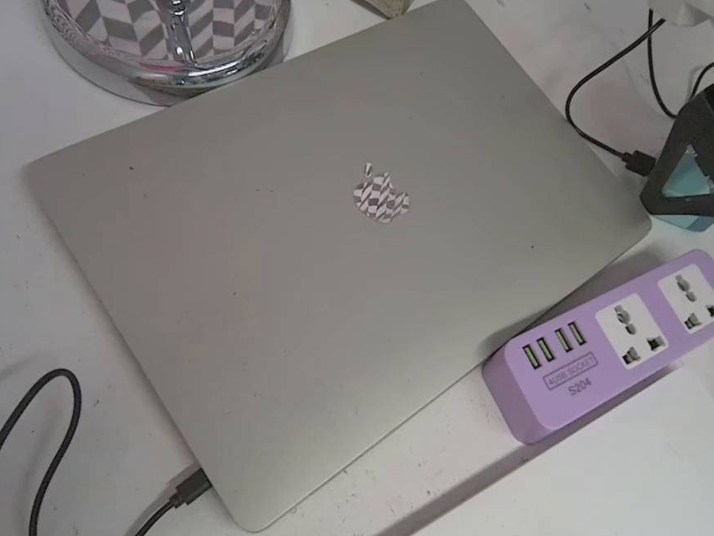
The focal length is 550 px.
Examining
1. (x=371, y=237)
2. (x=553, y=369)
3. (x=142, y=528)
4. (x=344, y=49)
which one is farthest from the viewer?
(x=344, y=49)

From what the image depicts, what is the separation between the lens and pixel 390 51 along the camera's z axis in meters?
0.373

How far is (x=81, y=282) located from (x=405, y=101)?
0.214 m

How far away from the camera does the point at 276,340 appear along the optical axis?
0.910 ft

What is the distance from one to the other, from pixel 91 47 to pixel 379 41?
6.94 inches

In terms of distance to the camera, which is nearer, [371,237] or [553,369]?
[553,369]

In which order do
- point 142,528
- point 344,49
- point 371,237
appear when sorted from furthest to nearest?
1. point 344,49
2. point 371,237
3. point 142,528

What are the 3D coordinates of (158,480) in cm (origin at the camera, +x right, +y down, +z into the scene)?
(-9.1, 9.3, 25.3)

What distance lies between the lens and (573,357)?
27.8 cm

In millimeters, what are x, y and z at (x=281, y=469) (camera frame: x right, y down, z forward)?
(-35, 89, 253)

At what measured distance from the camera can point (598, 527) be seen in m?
0.266

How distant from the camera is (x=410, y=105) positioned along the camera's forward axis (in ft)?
1.165

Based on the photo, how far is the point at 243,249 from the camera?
296 millimetres

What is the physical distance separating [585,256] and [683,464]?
0.390ft

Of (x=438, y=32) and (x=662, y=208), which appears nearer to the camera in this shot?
(x=662, y=208)

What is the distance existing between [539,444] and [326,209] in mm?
166

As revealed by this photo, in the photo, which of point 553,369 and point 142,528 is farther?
point 553,369

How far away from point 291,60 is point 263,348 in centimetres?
17.8

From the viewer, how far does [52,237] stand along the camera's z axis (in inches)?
11.71

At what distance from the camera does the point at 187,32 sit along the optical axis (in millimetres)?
345

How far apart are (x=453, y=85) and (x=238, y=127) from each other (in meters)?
0.142

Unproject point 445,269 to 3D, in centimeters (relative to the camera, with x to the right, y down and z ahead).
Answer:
(5.0, 0.2, 30.9)

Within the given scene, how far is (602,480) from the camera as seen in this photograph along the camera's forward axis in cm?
27.6
